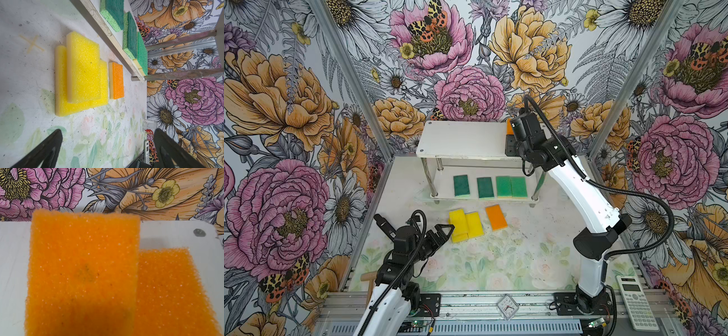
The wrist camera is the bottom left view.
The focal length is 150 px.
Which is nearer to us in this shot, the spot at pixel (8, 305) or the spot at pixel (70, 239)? The spot at pixel (70, 239)
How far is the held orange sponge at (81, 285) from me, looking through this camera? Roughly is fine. ~8 centimetres
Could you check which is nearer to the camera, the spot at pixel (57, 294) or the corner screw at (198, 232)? The spot at pixel (57, 294)
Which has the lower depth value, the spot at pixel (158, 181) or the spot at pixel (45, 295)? The spot at pixel (45, 295)
